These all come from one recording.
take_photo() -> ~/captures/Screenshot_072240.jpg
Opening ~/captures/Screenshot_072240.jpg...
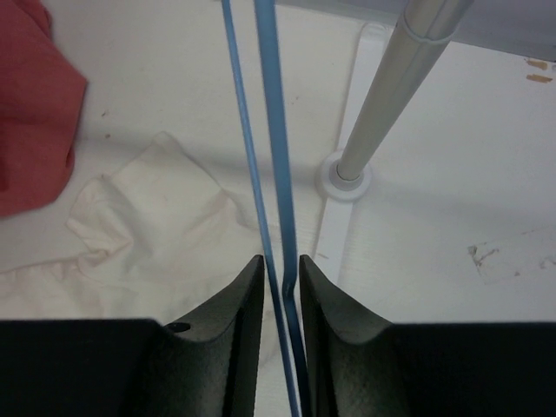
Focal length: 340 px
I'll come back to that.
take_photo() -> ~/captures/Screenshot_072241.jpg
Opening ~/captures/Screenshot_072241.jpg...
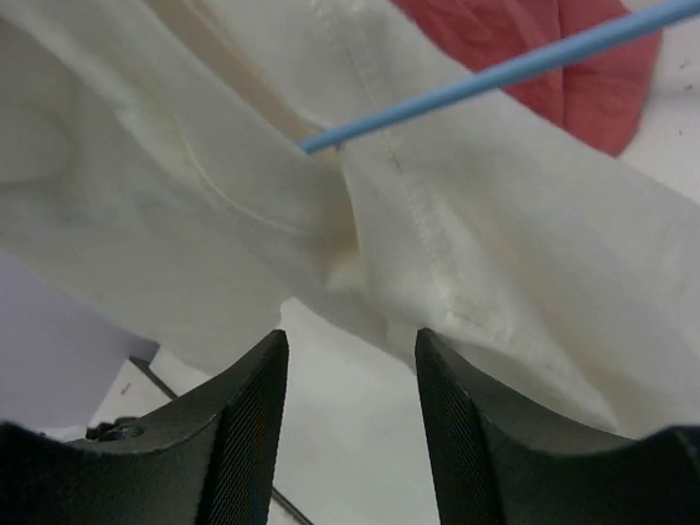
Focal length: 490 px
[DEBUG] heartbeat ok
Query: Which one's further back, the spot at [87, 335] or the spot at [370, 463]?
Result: The spot at [87, 335] is the farther one.
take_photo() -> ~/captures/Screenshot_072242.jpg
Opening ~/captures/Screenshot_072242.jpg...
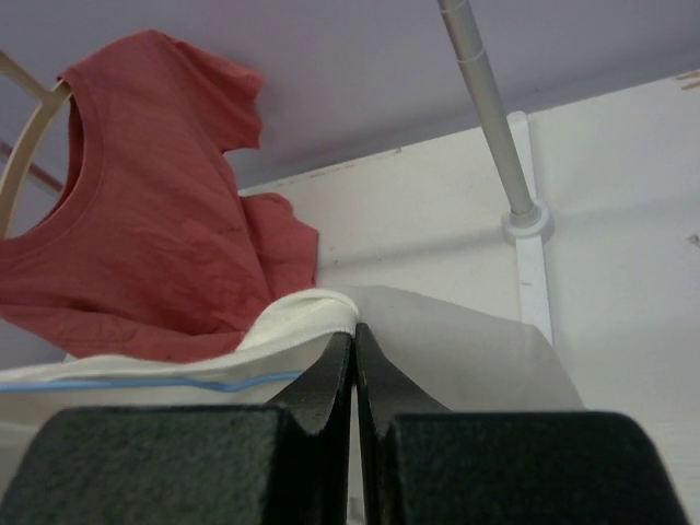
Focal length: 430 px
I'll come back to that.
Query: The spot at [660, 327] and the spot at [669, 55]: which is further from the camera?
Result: That would be the spot at [669, 55].
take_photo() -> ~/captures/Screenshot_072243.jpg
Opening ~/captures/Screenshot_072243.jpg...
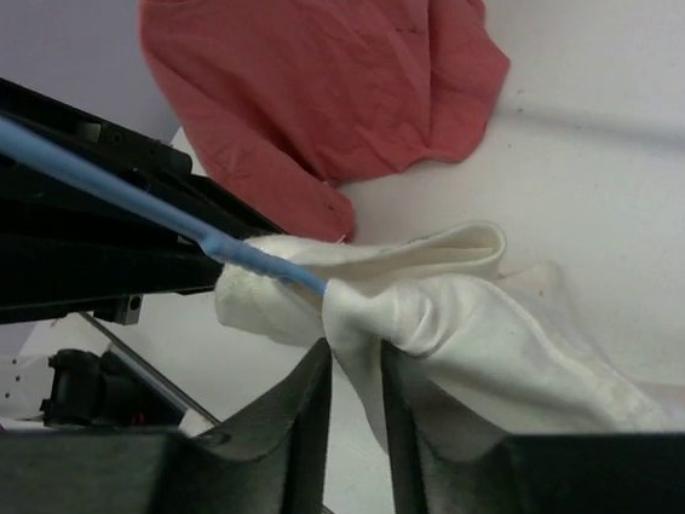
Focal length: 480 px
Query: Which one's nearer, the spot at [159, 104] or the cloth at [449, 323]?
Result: It's the cloth at [449, 323].
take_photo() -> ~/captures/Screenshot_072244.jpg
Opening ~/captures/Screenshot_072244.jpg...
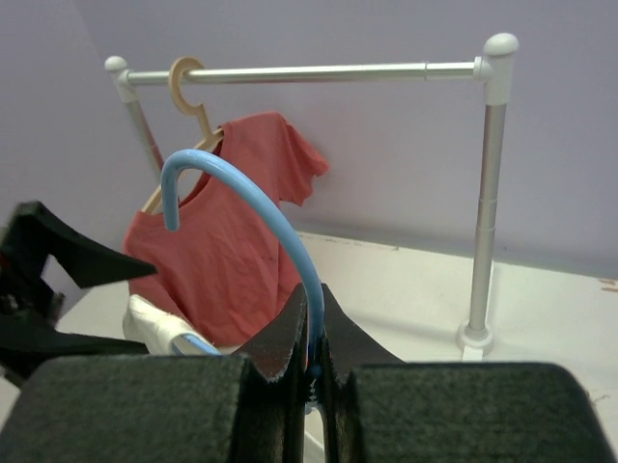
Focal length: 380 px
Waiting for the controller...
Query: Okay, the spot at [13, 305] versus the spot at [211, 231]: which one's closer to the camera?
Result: The nearer one is the spot at [13, 305].
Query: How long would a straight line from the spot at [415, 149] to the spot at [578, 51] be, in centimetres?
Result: Around 28.3 cm.
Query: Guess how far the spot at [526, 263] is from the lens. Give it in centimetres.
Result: About 77.1 cm from the camera.
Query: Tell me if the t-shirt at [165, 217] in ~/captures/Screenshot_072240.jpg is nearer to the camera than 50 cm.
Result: Yep
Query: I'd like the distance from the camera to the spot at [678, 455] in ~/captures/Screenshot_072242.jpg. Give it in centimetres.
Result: 36.2 cm.
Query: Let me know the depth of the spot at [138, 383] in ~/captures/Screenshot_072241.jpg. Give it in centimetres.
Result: 71.7 cm or so.
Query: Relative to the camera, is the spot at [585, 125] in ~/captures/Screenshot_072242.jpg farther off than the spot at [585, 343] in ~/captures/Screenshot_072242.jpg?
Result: Yep
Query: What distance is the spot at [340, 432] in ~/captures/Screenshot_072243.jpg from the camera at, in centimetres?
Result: About 50.8 cm from the camera.
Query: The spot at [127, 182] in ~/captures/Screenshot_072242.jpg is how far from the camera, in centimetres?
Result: 49.5 cm.
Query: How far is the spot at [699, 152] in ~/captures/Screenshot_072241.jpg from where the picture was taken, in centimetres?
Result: About 38.9 cm.
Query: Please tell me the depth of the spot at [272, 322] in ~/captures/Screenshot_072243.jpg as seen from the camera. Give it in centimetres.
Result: Estimated at 15.2 cm.
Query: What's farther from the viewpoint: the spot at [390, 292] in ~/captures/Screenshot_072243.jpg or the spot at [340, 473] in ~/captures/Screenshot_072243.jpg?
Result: That's the spot at [340, 473] in ~/captures/Screenshot_072243.jpg.
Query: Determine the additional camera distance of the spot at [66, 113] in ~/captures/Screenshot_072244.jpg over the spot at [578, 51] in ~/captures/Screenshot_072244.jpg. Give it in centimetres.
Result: My estimate is 28.9 cm.
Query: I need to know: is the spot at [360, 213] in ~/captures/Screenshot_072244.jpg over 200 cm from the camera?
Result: Nope
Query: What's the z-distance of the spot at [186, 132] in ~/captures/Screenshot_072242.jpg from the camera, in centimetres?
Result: Roughly 57.1 cm from the viewpoint.
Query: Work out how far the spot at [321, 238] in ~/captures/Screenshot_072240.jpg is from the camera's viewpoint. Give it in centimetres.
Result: Depth: 35.8 cm.
